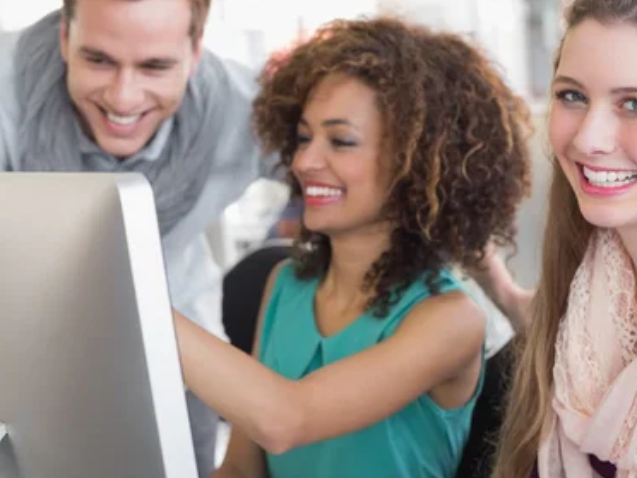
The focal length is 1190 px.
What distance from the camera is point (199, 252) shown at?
7.13ft

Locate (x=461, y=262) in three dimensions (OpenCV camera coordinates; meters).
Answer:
(0.20, 0.03, 1.66)

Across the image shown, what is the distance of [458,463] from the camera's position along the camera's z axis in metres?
1.59

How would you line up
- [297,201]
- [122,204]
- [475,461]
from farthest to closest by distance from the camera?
[297,201]
[475,461]
[122,204]

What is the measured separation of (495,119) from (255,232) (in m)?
6.29

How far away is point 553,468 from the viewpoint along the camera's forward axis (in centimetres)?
129

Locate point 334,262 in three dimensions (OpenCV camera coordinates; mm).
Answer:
(23, 34, 1697)

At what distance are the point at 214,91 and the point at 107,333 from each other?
129 cm

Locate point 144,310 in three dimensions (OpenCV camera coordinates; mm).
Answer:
(-106, 44, 738)

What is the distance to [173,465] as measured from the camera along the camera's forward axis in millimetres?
762

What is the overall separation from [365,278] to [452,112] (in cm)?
26

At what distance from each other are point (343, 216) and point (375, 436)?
0.30m

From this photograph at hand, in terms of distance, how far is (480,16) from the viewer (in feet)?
29.4

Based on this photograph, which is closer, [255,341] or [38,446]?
[38,446]

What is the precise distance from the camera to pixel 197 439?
6.74ft

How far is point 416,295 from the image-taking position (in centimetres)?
158

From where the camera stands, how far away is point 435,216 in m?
1.59

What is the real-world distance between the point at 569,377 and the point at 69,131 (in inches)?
37.6

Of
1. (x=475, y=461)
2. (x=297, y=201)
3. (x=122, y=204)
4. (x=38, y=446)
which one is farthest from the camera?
(x=297, y=201)

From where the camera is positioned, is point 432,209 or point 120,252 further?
point 432,209

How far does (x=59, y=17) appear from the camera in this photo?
1988mm

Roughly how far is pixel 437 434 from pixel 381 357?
0.18 meters

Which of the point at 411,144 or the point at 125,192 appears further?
the point at 411,144
